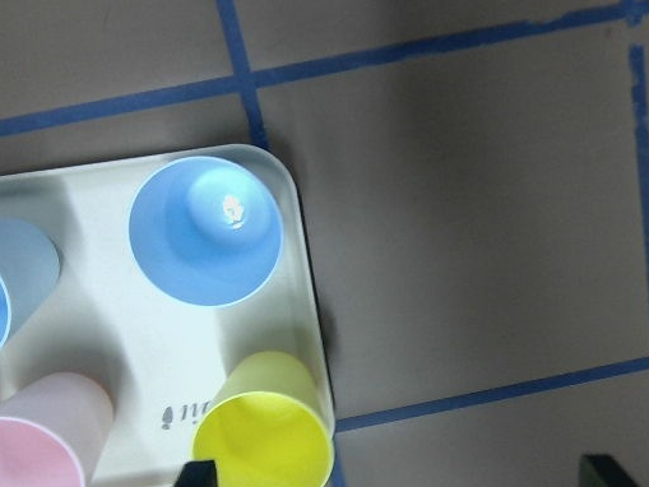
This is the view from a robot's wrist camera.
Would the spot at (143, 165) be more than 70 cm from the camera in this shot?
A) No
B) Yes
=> A
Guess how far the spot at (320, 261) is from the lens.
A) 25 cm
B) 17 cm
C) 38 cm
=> C
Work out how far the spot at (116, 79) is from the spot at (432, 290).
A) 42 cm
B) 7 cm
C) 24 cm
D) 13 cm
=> C
